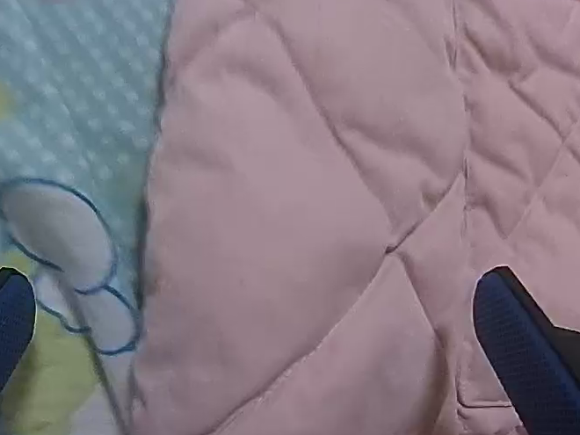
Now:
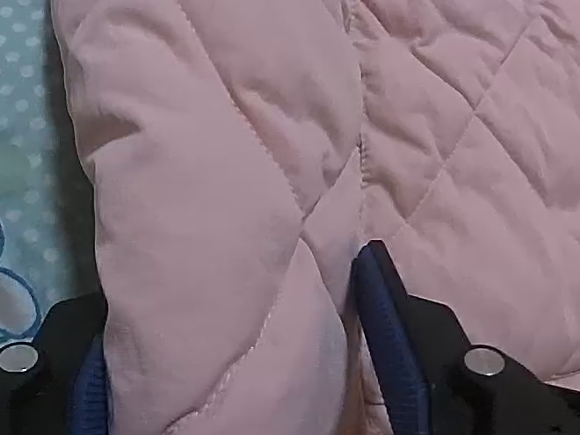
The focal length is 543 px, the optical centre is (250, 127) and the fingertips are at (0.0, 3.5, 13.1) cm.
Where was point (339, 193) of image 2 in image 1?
[441, 215]
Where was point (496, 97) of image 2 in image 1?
out of view
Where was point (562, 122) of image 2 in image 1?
out of view
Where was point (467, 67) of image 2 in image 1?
[559, 101]
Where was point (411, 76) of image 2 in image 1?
[509, 109]
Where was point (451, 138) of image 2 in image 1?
[543, 167]
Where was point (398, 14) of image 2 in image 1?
[498, 50]
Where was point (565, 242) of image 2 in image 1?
out of view
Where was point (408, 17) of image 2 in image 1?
[507, 53]
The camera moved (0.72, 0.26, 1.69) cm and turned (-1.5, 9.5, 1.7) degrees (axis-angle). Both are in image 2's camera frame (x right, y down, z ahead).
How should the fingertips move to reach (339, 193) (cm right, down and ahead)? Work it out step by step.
Match in image 1: (441, 215)
Lens distortion: small
Without the rotation = (441, 215) rotated by (1.5, -9.5, -1.7) degrees = (346, 193)
Disparity in x = 346 - 339 = 7 px, too small to triangulate
Depth: about 12.0 cm
Right of the camera = (x - centre x) * depth / focal length = (339 - 250) * 12.0 / 543 = 2.0 cm
Down from the camera = (y - centre y) * depth / focal length = (193 - 127) * 12.0 / 543 = 1.5 cm
Offset = (right, down, depth) - fingertips = (2.0, 1.5, 12.0) - (0.0, 3.5, 13.1) = (2.0, -2.0, -1.1) cm
Would closing now pinch that exact spot? no
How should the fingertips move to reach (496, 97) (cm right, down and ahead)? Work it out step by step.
Match in image 1: out of view, so can't triangulate
Depth: about 15.2 cm
Right of the camera: about 7.5 cm
Down from the camera: about -0.9 cm
Offset = (right, down, depth) - fingertips = (7.5, -0.9, 15.2) - (0.0, 3.5, 13.1) = (7.5, -4.4, 2.1) cm
Would closing now pinch that exact spot? no
